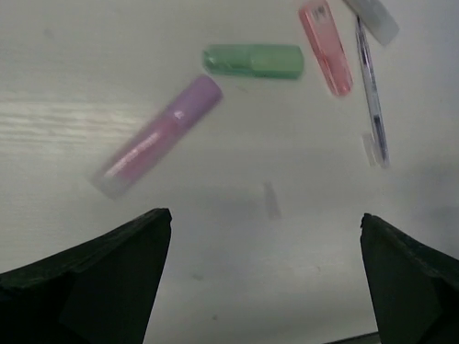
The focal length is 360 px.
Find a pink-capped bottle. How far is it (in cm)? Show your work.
Location: (140, 155)
Endpoints: (101, 191), (216, 85)
Size in the image = √((216 − 101)² + (191 − 85)²) = 156 px
Actual size ≈ 11.7 cm
Depth = focal length × actual size ÷ size in the image = 360 × 11.7 ÷ 156 = 27.0 cm
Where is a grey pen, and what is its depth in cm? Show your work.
Location: (368, 75)
Endpoints: (358, 16), (385, 168)
Size in the image = √((385 − 358)² + (168 − 16)²) = 154 px
Actual size ≈ 14.7 cm
Depth = focal length × actual size ÷ size in the image = 360 × 14.7 ÷ 154 = 34.4 cm
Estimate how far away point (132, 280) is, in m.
0.11
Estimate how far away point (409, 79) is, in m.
0.36
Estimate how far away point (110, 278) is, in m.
0.10
